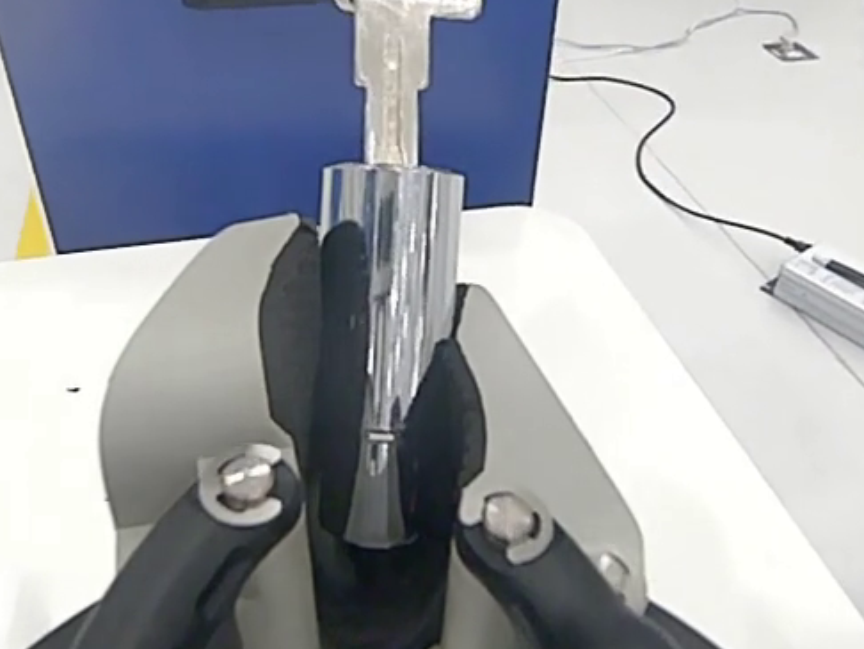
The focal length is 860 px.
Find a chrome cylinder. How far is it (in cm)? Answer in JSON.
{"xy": [395, 219], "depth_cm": 10.9}
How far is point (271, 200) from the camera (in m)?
0.682
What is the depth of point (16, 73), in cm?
60.1
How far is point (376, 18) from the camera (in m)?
0.121
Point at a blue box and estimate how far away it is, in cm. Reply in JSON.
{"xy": [173, 36], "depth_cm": 59.9}
